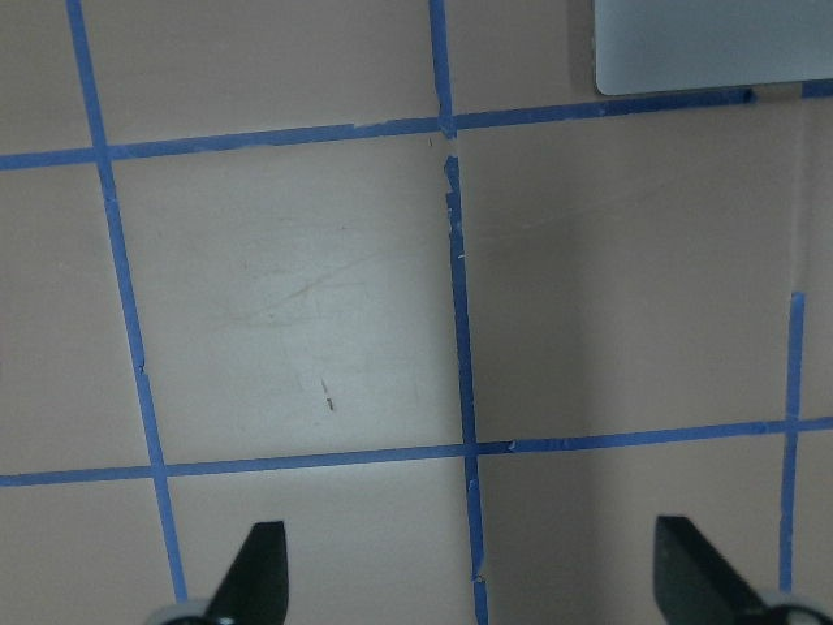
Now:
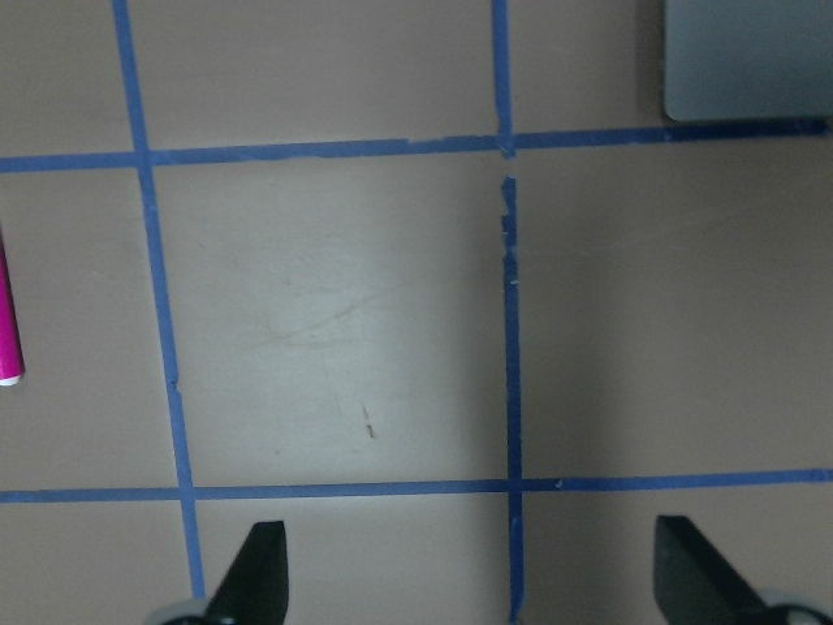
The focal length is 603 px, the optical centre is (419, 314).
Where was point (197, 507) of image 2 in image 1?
[169, 483]
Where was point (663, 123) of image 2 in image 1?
[596, 98]
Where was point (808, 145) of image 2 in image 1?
[734, 115]
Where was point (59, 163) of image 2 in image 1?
[19, 158]
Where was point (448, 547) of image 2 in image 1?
[411, 512]
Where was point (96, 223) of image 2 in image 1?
[59, 215]
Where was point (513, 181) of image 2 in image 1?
[455, 160]
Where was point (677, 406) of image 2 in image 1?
[621, 370]
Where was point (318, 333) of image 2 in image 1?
[277, 313]
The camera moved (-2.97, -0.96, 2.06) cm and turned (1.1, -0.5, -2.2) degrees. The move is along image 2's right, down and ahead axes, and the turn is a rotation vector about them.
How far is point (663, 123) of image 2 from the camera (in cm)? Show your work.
Same point in image 1: (596, 98)
Lens distortion: small
With the camera's turn undone = (596, 98) rotated by (-1.1, 0.5, 2.2) degrees = (608, 117)
Shift in x = 608 − 663 = -55 px
Pixels from centre = 608 − 419 = 189 px
Depth = (focal length × move right − pixels from centre × move ahead) ÷ shift = (603 × (-2.97) − 189 × 2.06) ÷ (-55) = (-1790.91 − 389.34) ÷ (-55) = -2180.25 ÷ (-55) = 39.6 cm
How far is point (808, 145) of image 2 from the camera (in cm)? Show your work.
Same point in image 1: (734, 115)
Lens distortion: small
With the camera's turn undone = (734, 115) rotated by (-1.1, 0.5, 2.2) degrees = (746, 139)
Shift in x = 746 − 808 = -62 px
Pixels from centre = 746 − 419 = 327 px
Depth = (focal length × move right − pixels from centre × move ahead) ÷ shift = (603 × (-2.97) − 327 × 2.06) ÷ (-62) = (-1790.91 − 673.62) ÷ (-62) = -2464.53 ÷ (-62) = 39.8 cm
